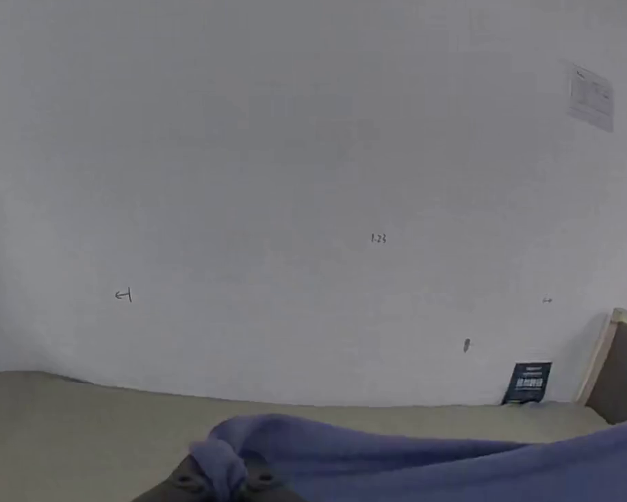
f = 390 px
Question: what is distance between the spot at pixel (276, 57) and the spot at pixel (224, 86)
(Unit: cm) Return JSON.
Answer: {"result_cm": 14.0}

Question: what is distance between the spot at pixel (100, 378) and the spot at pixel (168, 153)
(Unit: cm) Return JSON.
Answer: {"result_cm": 66.9}

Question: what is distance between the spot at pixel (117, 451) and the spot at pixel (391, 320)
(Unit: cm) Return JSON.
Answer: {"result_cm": 76.4}

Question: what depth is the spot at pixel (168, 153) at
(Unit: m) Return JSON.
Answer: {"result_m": 0.855}

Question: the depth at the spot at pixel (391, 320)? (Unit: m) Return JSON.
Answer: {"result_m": 1.037}

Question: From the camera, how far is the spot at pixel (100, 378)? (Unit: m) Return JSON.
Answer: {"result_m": 0.958}

